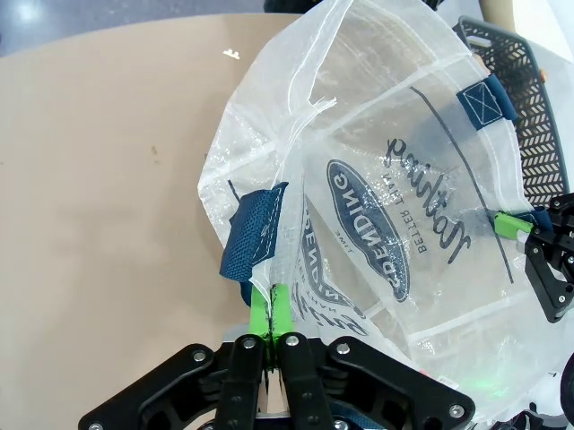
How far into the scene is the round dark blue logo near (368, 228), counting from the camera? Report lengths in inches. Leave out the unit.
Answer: 12
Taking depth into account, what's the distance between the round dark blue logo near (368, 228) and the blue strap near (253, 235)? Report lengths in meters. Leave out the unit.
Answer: 0.19
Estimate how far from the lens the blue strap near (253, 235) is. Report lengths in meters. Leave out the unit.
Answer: 0.14
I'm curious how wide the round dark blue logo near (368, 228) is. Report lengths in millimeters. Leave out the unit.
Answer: 43
